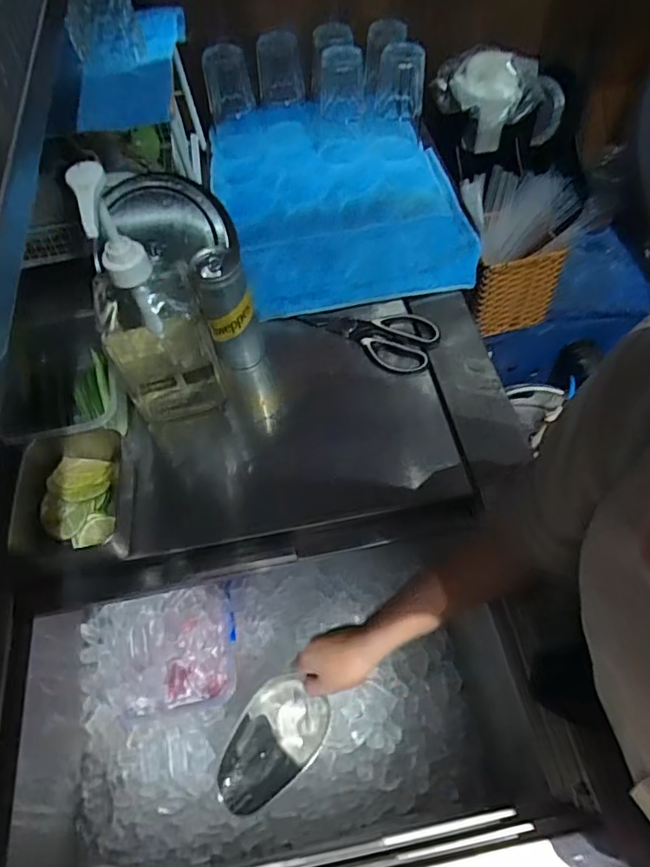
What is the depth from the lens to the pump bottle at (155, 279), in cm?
57.0
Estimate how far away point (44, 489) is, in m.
0.554
